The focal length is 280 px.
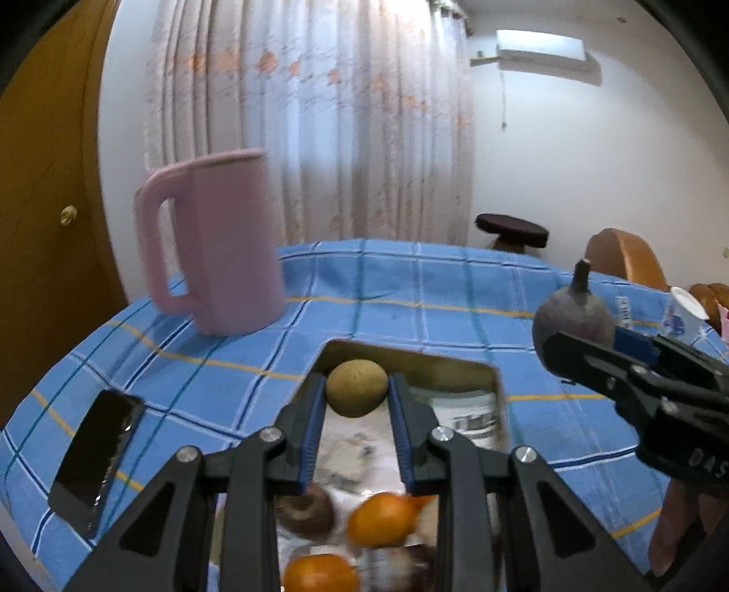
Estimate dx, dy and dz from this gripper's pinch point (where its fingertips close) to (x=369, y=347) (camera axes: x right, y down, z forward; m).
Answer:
(0.011, -0.005, 0.100)

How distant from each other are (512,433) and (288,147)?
3.630 feet

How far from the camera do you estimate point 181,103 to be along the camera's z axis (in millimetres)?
519

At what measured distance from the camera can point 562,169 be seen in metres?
1.660

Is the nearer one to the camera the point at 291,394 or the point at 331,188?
the point at 291,394

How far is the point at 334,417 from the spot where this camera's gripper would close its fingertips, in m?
0.100

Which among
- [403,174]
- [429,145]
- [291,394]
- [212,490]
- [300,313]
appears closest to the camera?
[212,490]

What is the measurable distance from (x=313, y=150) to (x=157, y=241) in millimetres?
1013

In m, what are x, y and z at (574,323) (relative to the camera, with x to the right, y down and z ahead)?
(0.097, 0.005, 0.097)

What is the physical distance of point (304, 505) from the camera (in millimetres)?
130

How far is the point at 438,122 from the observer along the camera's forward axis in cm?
159.3

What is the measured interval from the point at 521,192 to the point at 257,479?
2669 mm

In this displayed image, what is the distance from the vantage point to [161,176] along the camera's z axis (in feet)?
0.627

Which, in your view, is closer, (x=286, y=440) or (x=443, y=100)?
(x=286, y=440)

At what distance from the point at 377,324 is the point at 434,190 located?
1815 millimetres

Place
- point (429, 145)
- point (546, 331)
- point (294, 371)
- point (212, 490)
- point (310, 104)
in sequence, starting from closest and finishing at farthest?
1. point (212, 490)
2. point (546, 331)
3. point (294, 371)
4. point (310, 104)
5. point (429, 145)

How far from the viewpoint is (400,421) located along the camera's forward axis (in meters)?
0.087

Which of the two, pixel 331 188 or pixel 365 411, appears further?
pixel 331 188

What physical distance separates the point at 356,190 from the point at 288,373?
47.63 inches

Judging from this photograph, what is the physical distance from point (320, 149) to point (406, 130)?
0.648m

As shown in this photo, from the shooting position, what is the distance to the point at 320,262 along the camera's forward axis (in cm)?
41.2

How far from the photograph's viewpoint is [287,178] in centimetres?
98.1

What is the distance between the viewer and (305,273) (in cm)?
41.4

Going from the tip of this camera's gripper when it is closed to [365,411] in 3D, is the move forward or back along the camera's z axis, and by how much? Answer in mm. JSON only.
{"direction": "back", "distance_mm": 22}

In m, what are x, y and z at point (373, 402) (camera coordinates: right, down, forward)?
(0.007, 0.037, 0.108)

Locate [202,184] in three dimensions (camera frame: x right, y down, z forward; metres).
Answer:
(-0.156, -0.129, 0.228)

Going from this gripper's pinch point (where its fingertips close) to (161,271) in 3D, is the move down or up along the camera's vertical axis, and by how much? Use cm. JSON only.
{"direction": "up", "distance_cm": 7.5}
